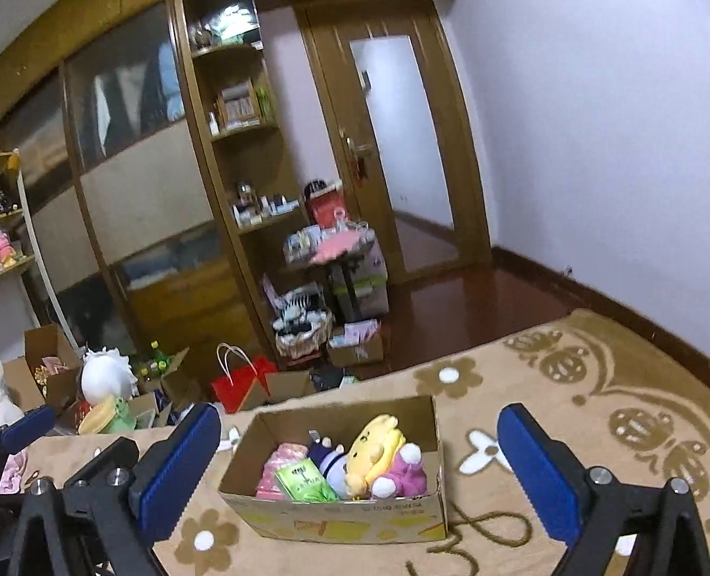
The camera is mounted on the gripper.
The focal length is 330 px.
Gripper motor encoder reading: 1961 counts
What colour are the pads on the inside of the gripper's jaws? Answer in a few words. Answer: Dark blue
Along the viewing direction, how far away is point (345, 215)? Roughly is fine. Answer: 1828 millimetres
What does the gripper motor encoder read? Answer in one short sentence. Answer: The gripper motor encoder reads 1961 counts.
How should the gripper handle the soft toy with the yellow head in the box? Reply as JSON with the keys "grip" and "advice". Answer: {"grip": "gentle", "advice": "Close the jaws around the soft body, squeeze lightly, and lift straight up to clear the box sides."}
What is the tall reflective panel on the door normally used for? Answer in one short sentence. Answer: It is a mirror, normally used for looking at your own reflection.
